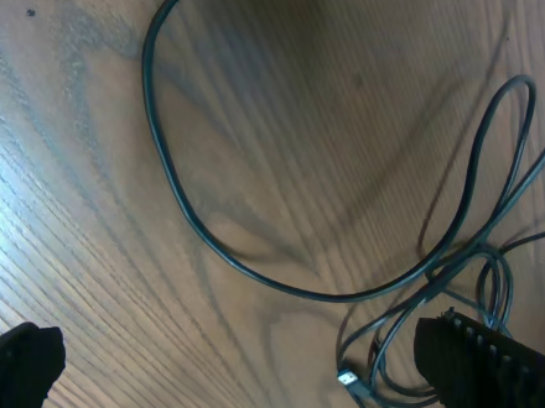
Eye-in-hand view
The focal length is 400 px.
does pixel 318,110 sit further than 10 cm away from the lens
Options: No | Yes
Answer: Yes
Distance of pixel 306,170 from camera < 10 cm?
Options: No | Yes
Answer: No
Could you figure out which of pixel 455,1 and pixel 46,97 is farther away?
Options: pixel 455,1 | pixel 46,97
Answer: pixel 455,1
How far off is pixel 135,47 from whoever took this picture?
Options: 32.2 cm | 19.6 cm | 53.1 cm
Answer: 19.6 cm
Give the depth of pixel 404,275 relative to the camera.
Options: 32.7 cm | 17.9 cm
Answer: 32.7 cm
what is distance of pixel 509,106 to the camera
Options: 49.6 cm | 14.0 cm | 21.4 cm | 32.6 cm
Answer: 32.6 cm
